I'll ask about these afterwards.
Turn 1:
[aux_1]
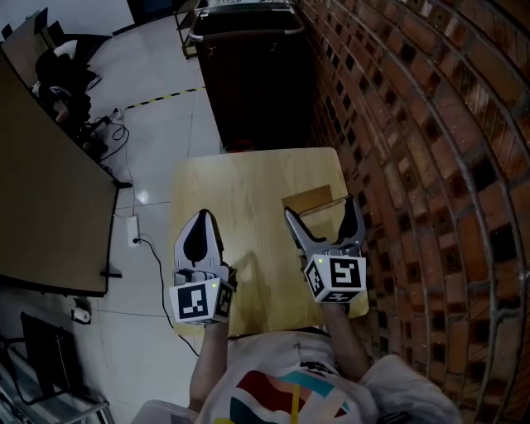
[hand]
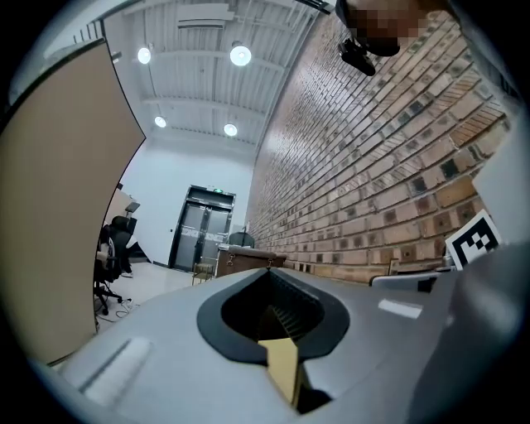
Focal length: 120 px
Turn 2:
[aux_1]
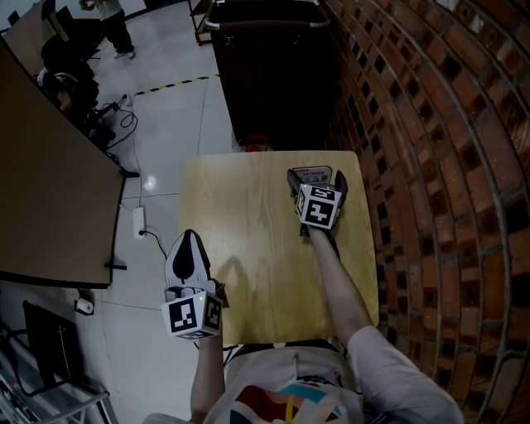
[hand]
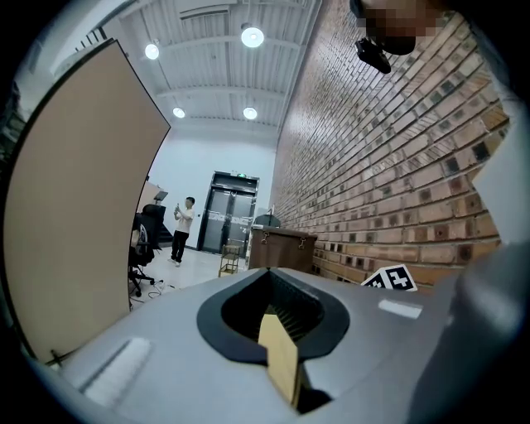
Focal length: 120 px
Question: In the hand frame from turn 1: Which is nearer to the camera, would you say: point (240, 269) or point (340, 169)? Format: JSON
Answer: {"estimate": "point (340, 169)"}

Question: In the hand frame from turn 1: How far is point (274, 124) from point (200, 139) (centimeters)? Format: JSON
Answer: {"estimate_cm": 368.5}

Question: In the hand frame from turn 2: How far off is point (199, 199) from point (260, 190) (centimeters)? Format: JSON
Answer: {"estimate_cm": 220.9}

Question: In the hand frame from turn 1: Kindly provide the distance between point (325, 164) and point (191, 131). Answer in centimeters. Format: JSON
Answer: {"estimate_cm": 630.4}

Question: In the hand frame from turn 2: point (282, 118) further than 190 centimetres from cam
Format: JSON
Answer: {"estimate": true}

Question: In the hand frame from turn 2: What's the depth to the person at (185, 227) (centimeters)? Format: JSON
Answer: {"estimate_cm": 248.1}

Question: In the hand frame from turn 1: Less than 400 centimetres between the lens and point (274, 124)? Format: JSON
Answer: {"estimate": true}

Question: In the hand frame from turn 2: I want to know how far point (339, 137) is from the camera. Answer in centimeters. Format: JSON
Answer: {"estimate_cm": 75.1}

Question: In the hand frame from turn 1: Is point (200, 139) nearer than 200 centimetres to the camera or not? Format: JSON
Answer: {"estimate": false}

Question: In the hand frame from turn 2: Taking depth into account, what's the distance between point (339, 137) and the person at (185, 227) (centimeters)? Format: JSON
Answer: {"estimate_cm": 304.0}

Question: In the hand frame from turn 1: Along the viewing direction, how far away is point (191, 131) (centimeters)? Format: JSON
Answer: {"estimate_cm": 460.8}

